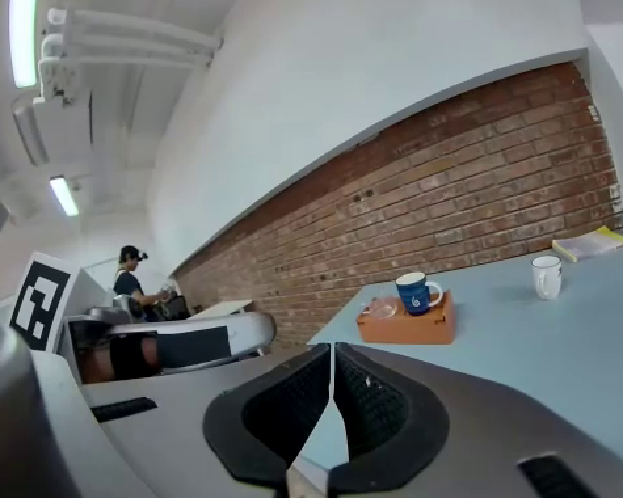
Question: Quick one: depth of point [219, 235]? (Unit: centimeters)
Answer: 184.9 centimeters from the camera.

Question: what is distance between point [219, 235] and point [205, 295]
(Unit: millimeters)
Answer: Estimated: 1358 millimeters.

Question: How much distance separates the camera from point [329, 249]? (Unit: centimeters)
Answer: 110.5 centimeters from the camera.

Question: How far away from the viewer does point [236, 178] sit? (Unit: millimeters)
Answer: I'd estimate 1266 millimeters.

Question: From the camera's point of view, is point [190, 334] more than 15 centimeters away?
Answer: no

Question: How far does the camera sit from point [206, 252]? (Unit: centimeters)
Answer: Depth: 223.5 centimeters.

